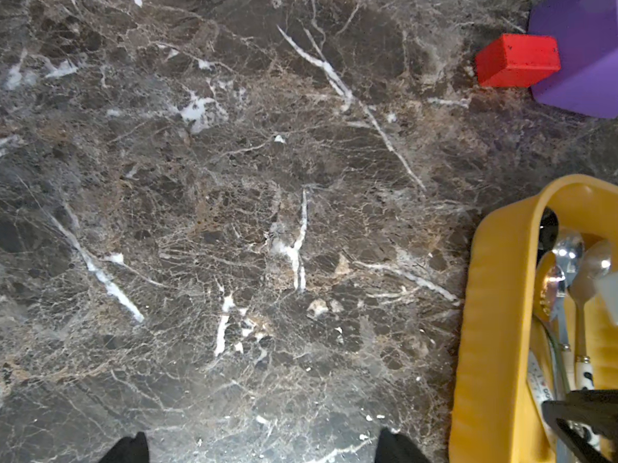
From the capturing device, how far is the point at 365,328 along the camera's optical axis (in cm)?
27.4

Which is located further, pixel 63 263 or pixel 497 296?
pixel 497 296

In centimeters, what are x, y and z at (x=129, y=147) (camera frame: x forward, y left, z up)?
(22.8, 12.4, 5.4)

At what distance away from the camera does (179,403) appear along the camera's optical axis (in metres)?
0.215

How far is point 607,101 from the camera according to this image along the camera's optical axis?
1.239ft

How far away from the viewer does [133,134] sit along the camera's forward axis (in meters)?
0.230

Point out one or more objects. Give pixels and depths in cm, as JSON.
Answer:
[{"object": "box", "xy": [485, 380], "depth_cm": 25.9}]

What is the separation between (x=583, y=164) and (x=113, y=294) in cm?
43.7

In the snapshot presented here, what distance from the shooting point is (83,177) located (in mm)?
214

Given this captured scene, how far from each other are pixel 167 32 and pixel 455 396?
33.5cm

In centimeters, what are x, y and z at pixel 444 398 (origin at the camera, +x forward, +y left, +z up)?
(29.0, -10.4, -12.4)

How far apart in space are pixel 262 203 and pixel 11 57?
7.41 inches

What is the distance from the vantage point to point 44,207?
20.2 centimetres

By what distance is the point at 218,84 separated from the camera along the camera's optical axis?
0.851 ft

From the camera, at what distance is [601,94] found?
0.368m

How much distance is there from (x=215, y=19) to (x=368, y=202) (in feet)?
0.576

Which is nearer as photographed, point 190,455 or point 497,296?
point 190,455

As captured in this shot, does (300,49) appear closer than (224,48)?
No
